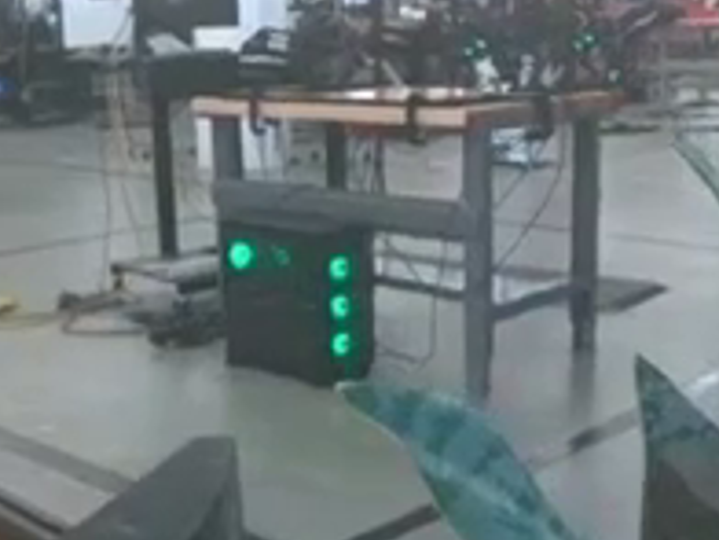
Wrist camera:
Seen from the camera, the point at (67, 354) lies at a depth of 4.08 metres.
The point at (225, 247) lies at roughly 3.87 metres from the camera.
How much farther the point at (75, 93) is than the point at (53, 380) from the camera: 1.53 metres.
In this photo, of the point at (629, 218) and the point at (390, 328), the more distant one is the point at (629, 218).
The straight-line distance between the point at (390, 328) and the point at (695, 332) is 1.04 metres.
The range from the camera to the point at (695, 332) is 4.03 metres.
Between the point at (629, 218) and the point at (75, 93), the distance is 2.51 metres.
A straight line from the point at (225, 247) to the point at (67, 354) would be 0.71 metres long.
